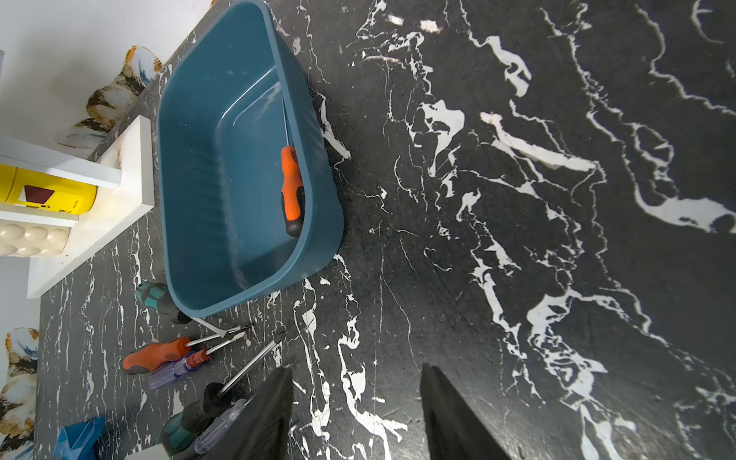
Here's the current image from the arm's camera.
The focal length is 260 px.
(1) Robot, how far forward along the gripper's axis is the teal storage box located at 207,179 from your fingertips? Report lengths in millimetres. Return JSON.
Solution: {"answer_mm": 222}
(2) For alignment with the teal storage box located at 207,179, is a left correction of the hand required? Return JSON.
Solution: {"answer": true}
